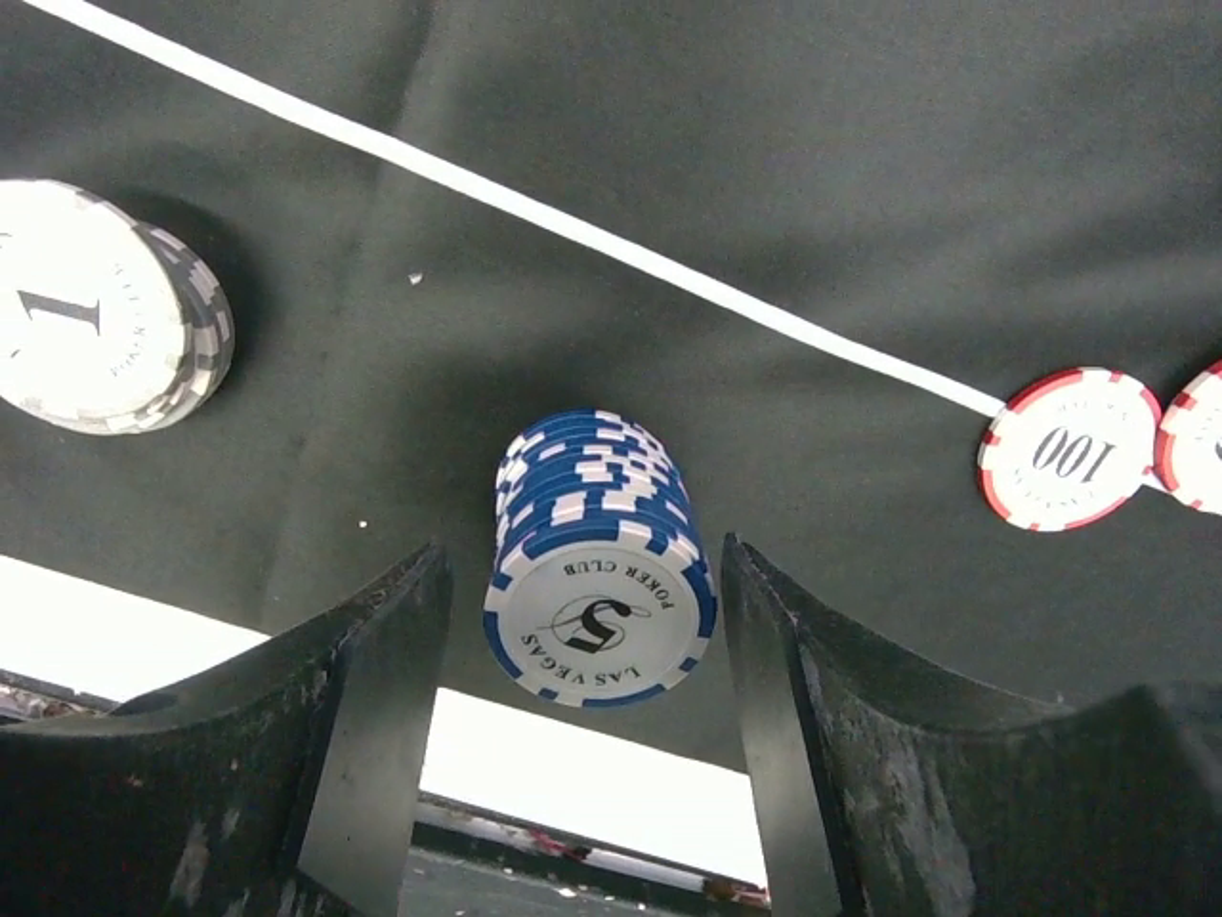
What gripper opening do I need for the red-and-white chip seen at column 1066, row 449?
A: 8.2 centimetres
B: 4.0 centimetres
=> B: 4.0 centimetres
